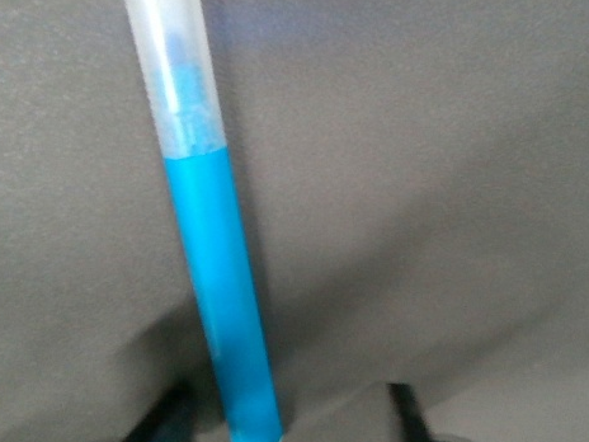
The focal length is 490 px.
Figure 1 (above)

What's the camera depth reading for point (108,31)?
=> 4.5 inches
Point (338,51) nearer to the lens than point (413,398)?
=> yes
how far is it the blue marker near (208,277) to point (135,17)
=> 2.4 inches
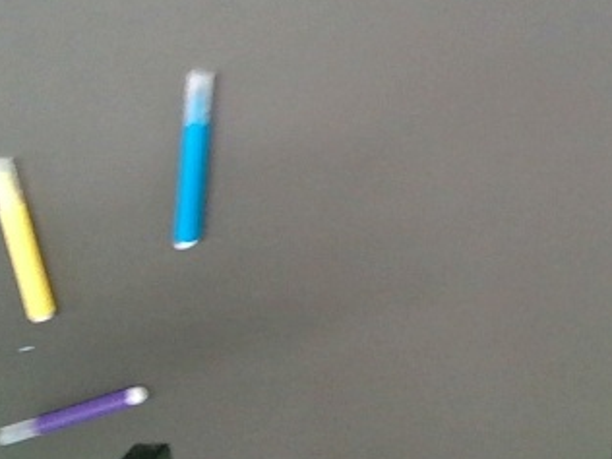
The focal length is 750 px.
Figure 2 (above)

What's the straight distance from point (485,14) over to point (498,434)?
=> 14.1 inches
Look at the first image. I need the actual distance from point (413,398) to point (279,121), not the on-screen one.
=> 3.5 inches
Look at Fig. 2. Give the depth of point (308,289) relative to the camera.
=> 23.3 inches
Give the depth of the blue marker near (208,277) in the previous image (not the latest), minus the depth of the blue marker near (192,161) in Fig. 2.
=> -16.7 inches
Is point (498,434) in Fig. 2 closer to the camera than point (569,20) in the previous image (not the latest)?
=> no
